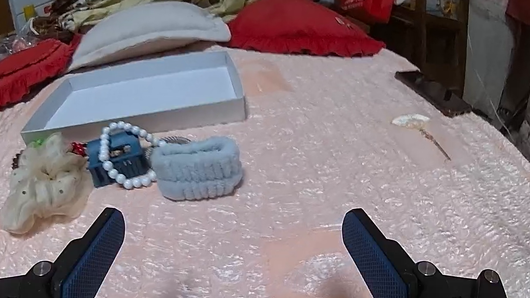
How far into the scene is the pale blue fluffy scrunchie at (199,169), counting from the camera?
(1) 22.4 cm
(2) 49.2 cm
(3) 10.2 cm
1
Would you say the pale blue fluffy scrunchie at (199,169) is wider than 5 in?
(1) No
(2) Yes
1
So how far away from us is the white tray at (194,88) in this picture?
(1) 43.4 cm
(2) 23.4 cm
1
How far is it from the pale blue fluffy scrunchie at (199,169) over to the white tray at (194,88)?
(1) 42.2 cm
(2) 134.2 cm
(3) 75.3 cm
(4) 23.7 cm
4
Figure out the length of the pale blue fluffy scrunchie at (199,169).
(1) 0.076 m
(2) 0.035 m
1
